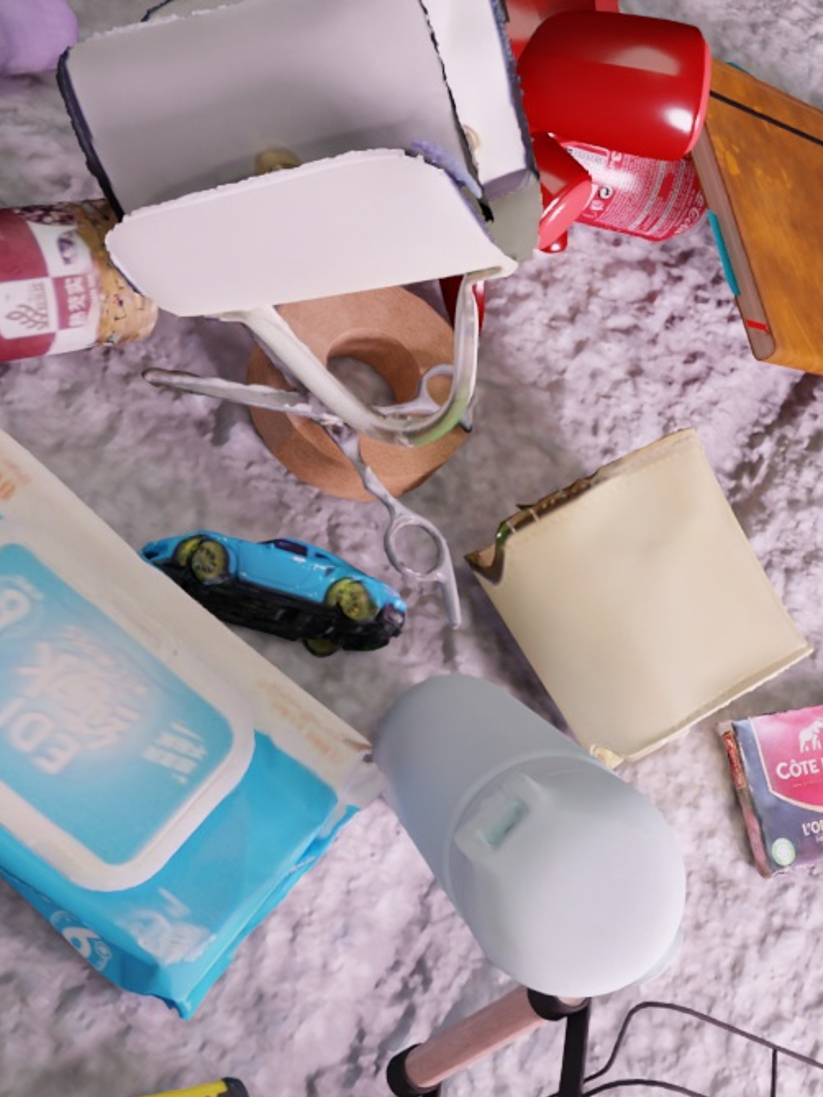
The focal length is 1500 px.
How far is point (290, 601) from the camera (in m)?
0.563
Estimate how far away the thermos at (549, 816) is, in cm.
51.0
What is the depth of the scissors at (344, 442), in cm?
60.1
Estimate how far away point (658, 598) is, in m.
0.612
